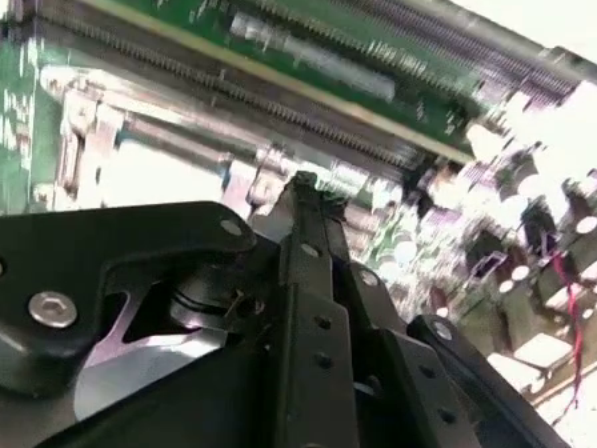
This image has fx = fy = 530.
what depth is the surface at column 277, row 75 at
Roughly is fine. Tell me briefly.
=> 13 cm or so.
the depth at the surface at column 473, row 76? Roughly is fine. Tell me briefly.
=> About 16 cm from the camera.
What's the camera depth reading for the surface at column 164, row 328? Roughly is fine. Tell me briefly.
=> About 10 cm from the camera.
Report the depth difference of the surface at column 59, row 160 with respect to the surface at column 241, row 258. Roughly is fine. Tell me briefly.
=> Around 8 cm deeper.
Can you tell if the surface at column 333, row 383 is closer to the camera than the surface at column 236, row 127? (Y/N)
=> Y
